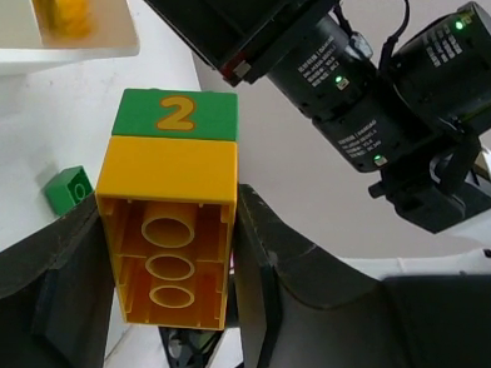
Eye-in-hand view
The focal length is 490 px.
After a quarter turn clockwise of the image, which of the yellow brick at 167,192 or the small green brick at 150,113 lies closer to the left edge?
the yellow brick
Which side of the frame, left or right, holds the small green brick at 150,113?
left
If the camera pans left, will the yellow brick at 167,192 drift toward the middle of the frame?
yes
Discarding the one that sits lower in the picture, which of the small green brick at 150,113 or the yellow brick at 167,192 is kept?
the small green brick
